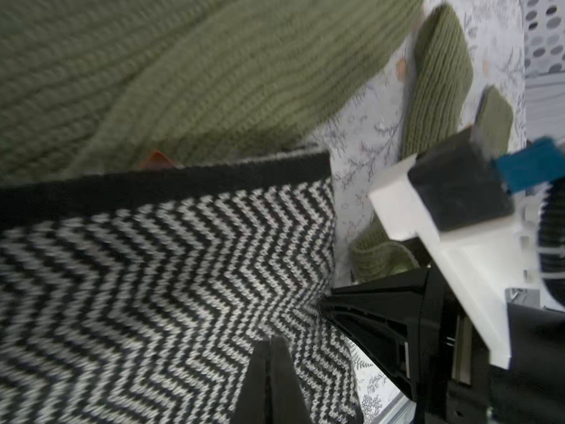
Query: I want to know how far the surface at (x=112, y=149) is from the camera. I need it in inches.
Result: Around 4.3 in.
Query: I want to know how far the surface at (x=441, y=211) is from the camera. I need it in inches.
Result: Around 4.3 in.
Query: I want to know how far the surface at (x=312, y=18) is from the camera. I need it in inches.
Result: Around 6.2 in.
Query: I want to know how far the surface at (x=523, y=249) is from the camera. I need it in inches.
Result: Around 4.1 in.
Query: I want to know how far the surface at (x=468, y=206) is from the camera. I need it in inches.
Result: Around 4.1 in.
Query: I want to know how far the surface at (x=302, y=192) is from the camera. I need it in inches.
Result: Around 5.9 in.
